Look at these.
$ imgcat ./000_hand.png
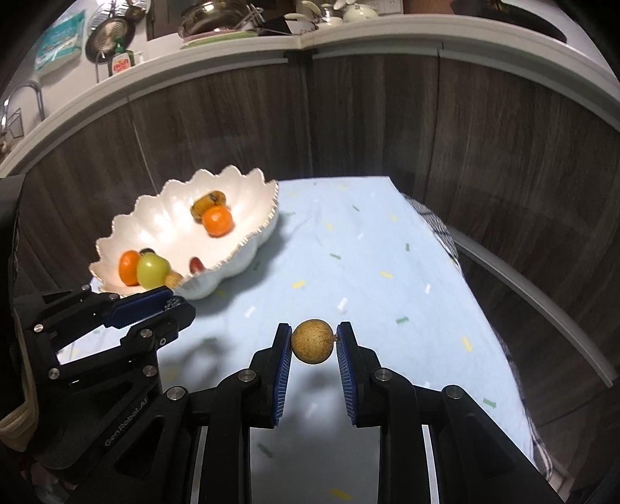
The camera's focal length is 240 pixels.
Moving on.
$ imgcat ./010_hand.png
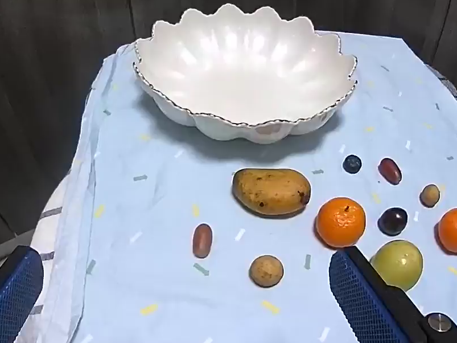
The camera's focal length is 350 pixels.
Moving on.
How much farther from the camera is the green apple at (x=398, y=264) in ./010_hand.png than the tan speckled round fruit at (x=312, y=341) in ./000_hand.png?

13.1 cm

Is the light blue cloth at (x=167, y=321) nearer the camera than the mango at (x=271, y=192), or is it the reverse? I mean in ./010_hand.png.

the light blue cloth

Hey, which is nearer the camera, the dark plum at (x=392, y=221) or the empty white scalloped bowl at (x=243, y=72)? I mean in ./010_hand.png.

the dark plum

